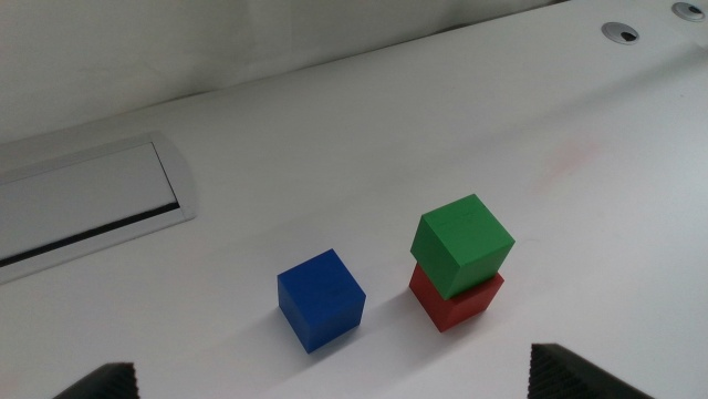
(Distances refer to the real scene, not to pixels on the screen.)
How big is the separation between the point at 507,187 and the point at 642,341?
0.17 meters

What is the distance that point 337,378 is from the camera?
15.03 inches

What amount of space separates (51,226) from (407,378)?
33.5 centimetres

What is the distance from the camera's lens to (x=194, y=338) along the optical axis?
39.4cm

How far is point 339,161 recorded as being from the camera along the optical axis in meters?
0.50

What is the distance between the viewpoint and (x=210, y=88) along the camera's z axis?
553 millimetres

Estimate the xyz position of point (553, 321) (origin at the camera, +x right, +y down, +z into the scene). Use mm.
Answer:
(157, 97, 405)

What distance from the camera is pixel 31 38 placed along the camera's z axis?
0.42m

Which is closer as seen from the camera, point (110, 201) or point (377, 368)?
point (377, 368)

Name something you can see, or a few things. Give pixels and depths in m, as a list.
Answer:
- green cube (462, 244): 0.333 m
- blue cube (321, 299): 0.361 m
- red cube (456, 299): 0.365 m

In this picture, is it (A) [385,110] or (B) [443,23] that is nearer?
(A) [385,110]

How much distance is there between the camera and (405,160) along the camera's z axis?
50.2 cm

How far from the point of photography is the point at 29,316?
39.6cm

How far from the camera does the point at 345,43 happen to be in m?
0.60

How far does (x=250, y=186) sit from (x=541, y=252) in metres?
0.28

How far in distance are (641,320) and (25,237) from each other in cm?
52.5

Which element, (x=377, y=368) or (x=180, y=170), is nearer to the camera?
(x=377, y=368)

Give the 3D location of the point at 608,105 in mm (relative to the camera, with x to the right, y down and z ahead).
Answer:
(283, -109, 570)
